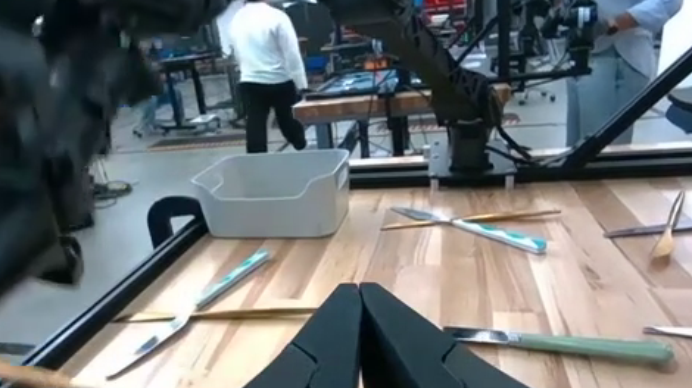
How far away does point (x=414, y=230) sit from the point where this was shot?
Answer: about 23.7 inches
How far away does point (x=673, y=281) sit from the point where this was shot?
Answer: about 17.0 inches
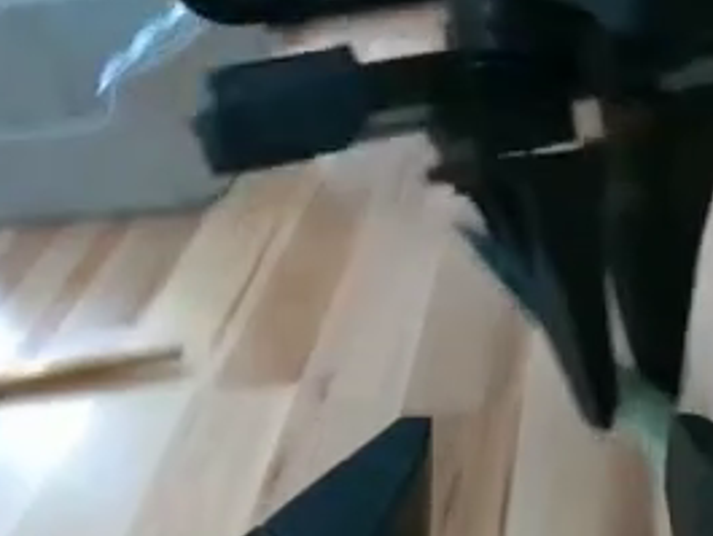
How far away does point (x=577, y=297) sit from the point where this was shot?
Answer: about 7.9 inches
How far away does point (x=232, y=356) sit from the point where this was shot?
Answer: about 14.4 inches
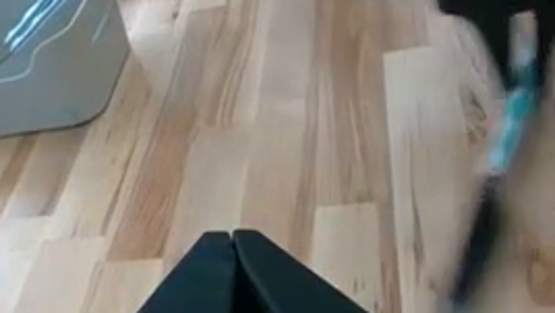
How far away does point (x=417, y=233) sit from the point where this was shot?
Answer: about 14.5 inches
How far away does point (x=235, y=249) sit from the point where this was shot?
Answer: about 3.8 inches
